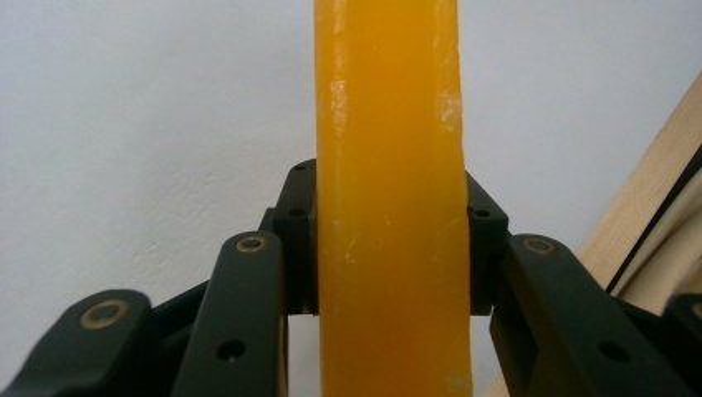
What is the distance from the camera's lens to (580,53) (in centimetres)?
19.7

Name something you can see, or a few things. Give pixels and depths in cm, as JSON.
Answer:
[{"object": "orange bar", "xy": [389, 199], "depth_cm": 7.8}]

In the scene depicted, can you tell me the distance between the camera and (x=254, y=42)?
0.188 m

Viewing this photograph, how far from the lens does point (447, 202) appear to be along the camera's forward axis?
0.078 metres

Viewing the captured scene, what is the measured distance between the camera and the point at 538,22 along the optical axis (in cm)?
19.8

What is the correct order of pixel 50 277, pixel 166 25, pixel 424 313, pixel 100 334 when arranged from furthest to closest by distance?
pixel 166 25
pixel 50 277
pixel 424 313
pixel 100 334

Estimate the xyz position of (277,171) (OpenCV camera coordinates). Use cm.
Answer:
(-3.7, -1.4, 17.9)

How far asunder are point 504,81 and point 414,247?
0.152 metres

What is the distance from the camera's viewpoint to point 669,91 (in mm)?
197

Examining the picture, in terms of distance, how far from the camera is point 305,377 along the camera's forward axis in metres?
0.163

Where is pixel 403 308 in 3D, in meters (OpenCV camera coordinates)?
(0.011, 0.023, 0.077)

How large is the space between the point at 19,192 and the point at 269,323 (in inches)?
7.34

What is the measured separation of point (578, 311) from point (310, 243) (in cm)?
5.3

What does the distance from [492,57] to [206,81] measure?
15.2 cm

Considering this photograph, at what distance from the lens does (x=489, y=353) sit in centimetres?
16.9

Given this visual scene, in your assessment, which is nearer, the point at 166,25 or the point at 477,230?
the point at 477,230

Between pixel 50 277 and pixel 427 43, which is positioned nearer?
pixel 427 43

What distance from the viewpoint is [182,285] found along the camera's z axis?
168mm
